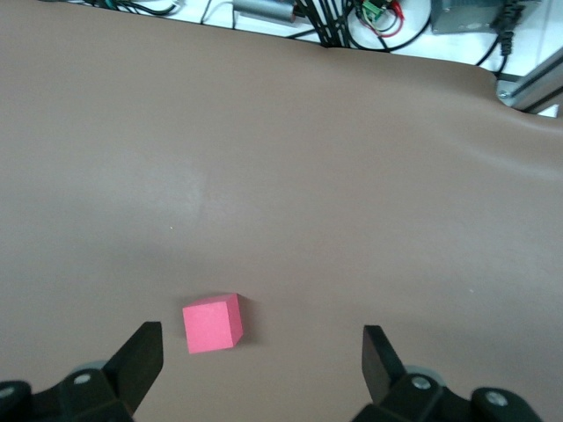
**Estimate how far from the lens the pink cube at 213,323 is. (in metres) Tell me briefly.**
I'd say 0.432 m.

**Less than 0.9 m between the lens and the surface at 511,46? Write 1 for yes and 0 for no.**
1

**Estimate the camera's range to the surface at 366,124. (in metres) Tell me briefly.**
It's about 0.486 m away.

